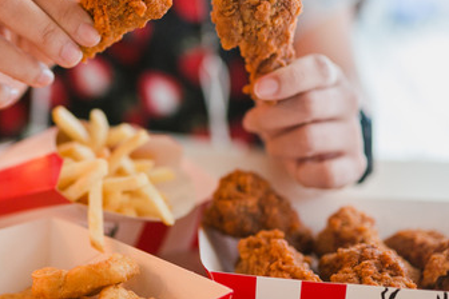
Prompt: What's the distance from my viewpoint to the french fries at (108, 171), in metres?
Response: 0.617 metres or so.

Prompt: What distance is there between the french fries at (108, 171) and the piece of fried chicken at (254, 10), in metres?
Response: I'd say 0.128 metres.

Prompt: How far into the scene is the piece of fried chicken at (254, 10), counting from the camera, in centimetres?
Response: 55.7 centimetres or so.

